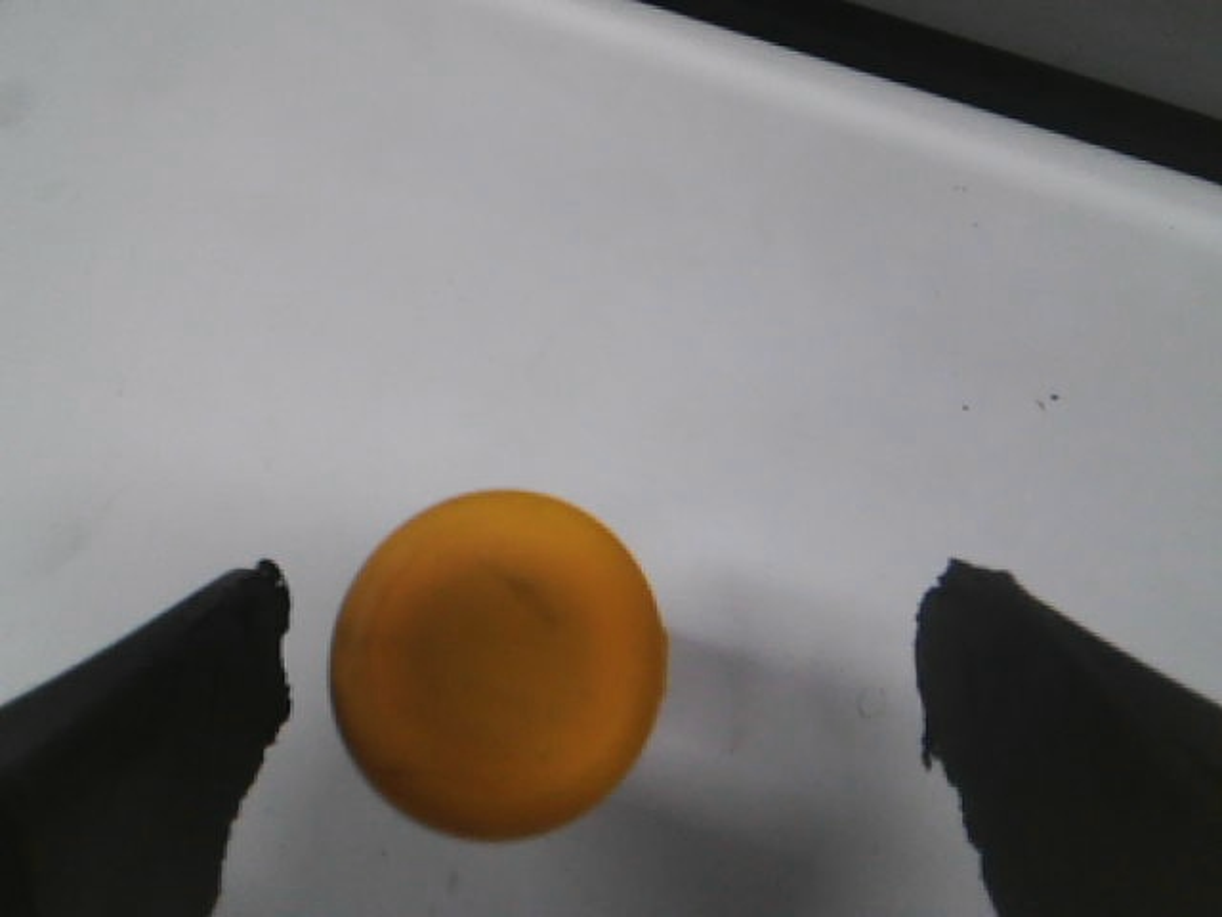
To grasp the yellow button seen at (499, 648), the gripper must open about 3.8 centimetres.
